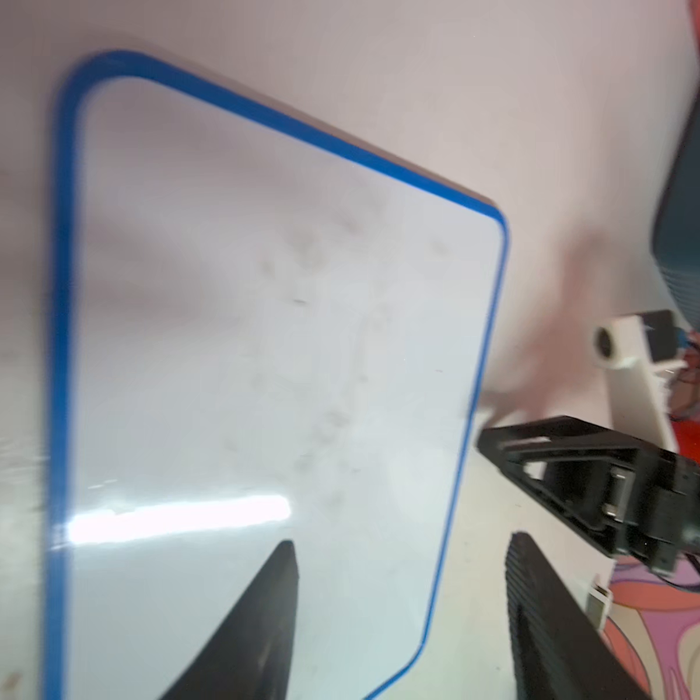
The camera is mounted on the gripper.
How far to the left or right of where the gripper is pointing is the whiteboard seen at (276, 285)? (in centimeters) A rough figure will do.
Left 4 centimeters
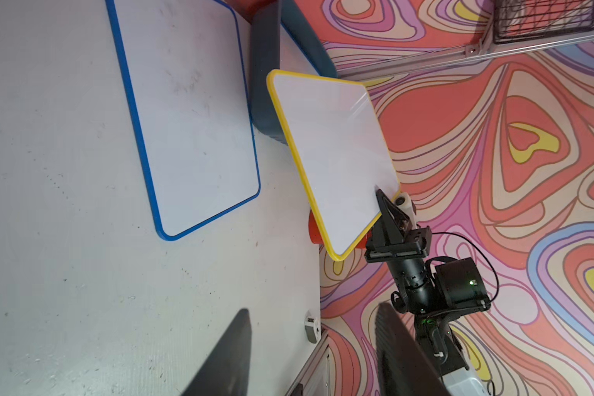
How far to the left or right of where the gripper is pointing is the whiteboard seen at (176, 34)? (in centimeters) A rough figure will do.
Left 16 centimeters
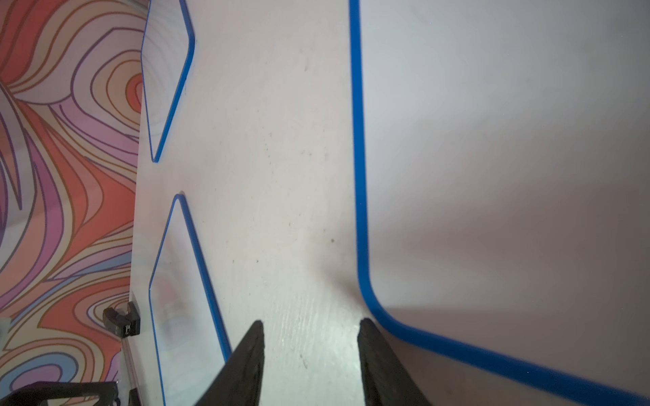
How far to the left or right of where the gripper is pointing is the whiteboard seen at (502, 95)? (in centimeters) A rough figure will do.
Right 6 centimeters
